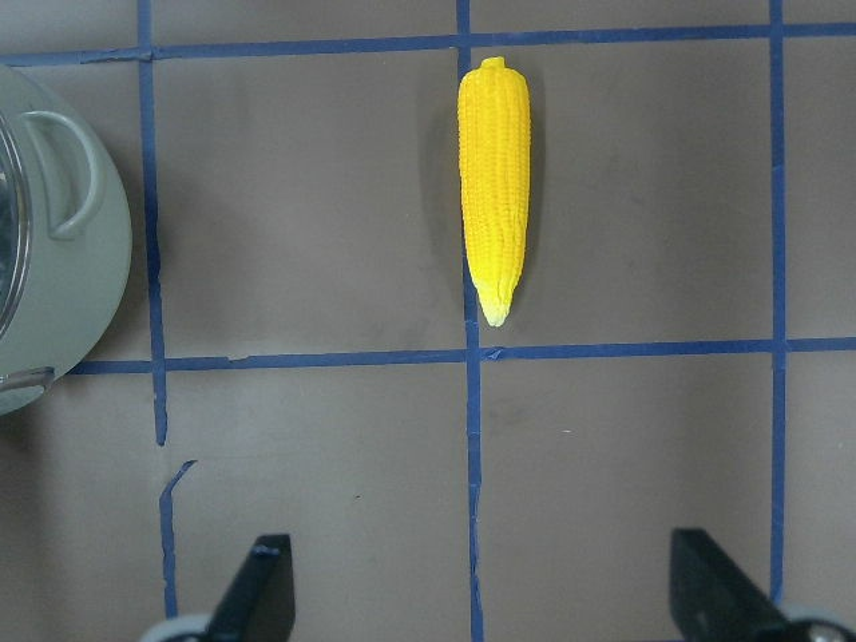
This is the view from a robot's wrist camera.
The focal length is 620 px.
### The pot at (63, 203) within 73 centimeters of the fingers' ends? Return JSON.
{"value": true}

